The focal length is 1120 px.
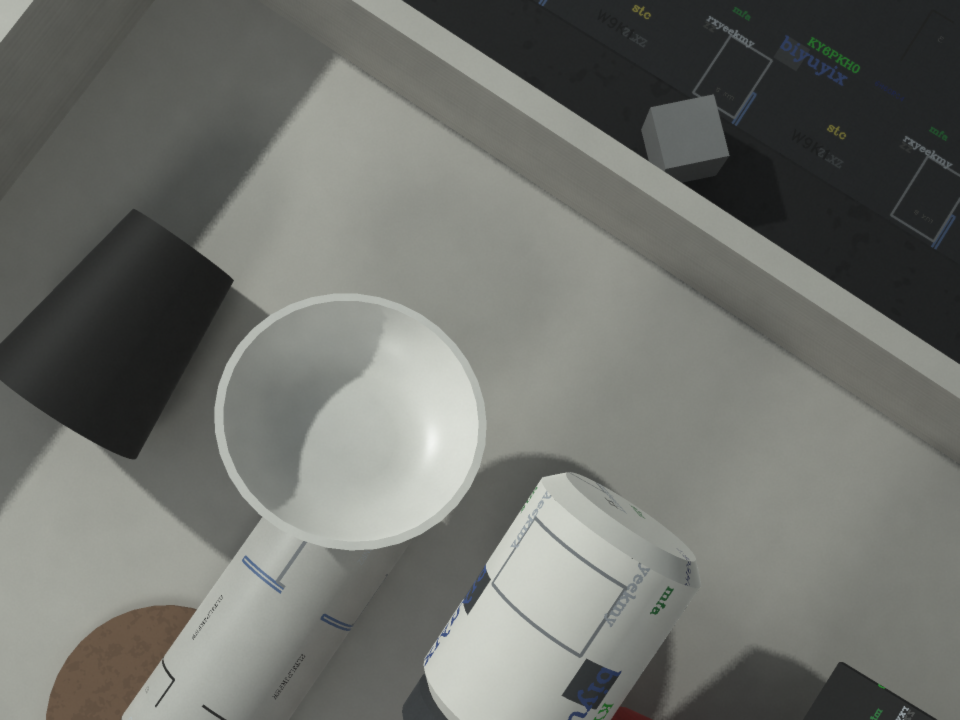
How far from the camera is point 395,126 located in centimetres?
49.4

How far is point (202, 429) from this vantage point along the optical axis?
1.559 ft

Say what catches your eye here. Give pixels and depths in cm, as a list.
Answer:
- block (686, 138): 46.8 cm
- cup (116, 334): 41.8 cm

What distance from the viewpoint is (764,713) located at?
1.505ft

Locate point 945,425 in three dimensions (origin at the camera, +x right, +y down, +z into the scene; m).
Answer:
(0.183, 0.026, 0.440)

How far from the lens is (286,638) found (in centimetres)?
40.9

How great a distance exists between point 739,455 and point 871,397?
59 mm

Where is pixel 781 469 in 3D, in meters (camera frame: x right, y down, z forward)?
(0.127, 0.046, 0.473)

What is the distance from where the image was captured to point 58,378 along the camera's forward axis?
41.1cm

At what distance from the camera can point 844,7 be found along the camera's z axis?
1.17 m

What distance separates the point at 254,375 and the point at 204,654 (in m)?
0.10

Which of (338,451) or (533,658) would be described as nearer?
(533,658)

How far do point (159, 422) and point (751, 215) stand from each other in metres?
0.27

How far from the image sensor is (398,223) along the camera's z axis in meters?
0.49

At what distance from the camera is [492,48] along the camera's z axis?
1.648 feet

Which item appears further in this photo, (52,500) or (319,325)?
(52,500)

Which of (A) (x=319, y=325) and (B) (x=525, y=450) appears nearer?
(A) (x=319, y=325)

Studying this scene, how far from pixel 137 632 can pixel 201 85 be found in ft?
0.78
